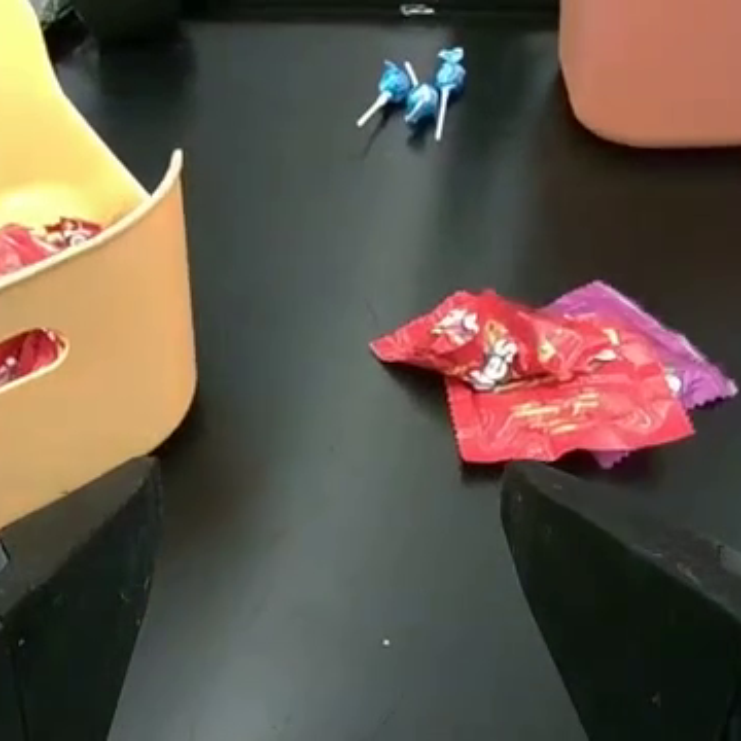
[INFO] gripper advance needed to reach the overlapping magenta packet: 15.8 centimeters
